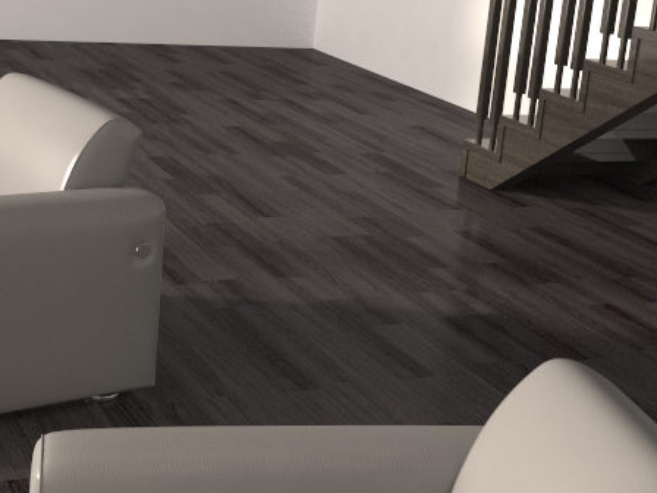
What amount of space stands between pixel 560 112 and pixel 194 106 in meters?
2.46

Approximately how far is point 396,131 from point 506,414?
5.24m

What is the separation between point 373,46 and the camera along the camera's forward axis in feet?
29.4

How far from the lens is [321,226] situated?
5.09 meters

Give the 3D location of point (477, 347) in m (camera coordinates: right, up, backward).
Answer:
(0.46, -0.31, -3.96)

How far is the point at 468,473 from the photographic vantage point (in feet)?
6.27

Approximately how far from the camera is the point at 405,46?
8.56m

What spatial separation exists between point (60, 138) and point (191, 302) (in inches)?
37.5

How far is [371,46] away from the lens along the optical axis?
29.5 ft

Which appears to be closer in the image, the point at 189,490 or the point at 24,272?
the point at 189,490

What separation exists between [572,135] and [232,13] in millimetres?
4580

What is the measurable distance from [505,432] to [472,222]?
3.54 metres

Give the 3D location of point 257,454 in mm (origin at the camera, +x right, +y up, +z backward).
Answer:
(-103, -302, -1912)

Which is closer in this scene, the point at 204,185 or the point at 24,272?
the point at 24,272

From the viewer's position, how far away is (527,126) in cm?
565

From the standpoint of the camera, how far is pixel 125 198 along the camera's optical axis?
10.5 ft

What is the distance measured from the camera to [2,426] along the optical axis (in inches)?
124

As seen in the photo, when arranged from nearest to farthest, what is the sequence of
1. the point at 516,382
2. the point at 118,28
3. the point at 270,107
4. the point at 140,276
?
the point at 140,276, the point at 516,382, the point at 270,107, the point at 118,28

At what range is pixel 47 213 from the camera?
307 centimetres

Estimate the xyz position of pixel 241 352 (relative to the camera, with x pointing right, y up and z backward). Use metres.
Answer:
(-0.25, -0.30, -3.75)

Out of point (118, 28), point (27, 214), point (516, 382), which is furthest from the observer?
point (118, 28)

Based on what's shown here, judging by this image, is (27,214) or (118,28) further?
(118,28)

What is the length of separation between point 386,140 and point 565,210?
138 centimetres
